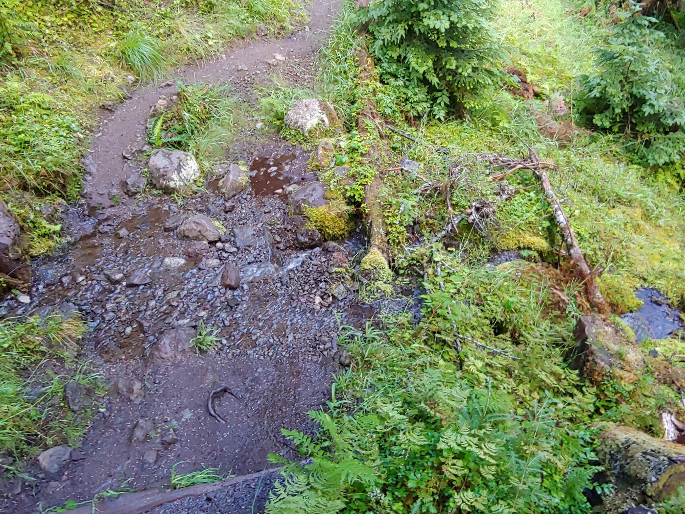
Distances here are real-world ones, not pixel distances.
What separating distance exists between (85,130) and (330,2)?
5.53 metres

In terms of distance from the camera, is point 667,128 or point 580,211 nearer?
point 580,211

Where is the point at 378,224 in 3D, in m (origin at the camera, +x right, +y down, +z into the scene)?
(0.45, -0.39, 5.67)

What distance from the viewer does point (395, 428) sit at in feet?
11.0

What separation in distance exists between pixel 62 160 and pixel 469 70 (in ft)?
18.2

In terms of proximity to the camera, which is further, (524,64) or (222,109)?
(524,64)

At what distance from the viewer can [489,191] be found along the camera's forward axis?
5.91 metres

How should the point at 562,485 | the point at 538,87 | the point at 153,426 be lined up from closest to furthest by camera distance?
the point at 562,485 → the point at 153,426 → the point at 538,87

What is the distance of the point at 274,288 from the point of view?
549 centimetres

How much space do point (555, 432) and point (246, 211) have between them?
4.49m

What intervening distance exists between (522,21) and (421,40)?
482 cm

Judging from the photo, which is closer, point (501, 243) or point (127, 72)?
point (501, 243)

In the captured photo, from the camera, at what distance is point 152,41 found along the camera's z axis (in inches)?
311

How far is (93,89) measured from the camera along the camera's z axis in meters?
7.38

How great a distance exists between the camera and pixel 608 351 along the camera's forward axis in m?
3.98

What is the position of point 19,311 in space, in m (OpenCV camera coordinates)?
(-3.25, 0.56, 5.08)

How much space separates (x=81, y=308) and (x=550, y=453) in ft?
15.5

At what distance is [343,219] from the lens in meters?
5.92

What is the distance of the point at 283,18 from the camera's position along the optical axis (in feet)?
29.5

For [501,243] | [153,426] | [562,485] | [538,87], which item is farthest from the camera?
[538,87]

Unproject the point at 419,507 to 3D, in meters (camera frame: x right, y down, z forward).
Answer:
(0.47, 1.50, 2.80)

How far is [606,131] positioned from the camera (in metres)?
7.54

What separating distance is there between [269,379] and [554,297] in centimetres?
304
